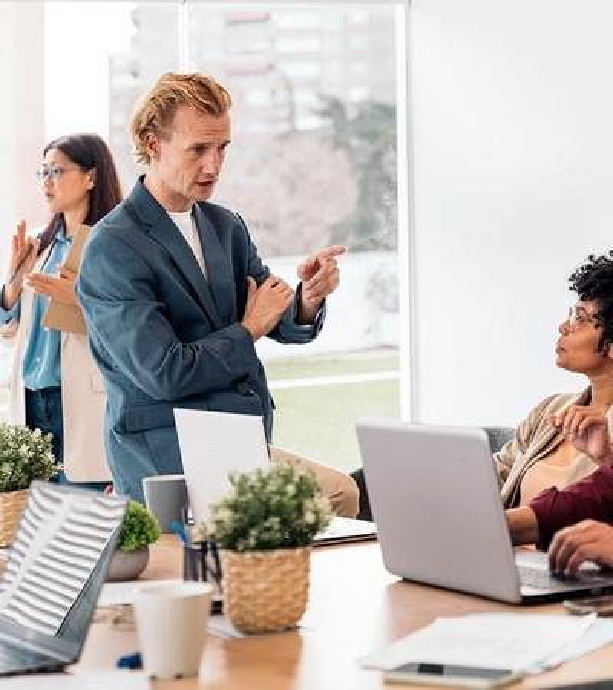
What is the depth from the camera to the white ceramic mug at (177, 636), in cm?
190.9
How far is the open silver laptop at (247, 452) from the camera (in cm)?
277.3
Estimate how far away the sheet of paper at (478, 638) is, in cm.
201.2
